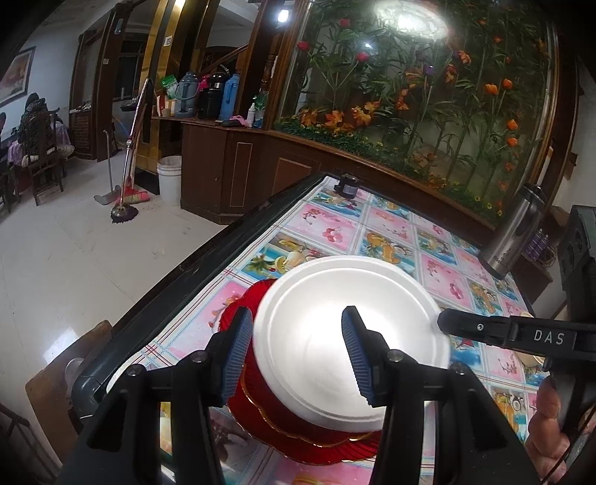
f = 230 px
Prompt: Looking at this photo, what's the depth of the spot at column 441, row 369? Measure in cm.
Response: Around 6.7 cm

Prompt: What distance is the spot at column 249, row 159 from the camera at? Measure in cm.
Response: Around 144.2 cm

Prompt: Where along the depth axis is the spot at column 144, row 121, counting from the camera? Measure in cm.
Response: Around 146.8 cm

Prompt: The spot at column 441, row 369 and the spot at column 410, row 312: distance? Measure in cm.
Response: Around 11.9 cm

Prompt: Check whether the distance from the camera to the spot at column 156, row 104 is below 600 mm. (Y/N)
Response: N

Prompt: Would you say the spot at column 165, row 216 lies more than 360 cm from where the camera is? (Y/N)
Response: N

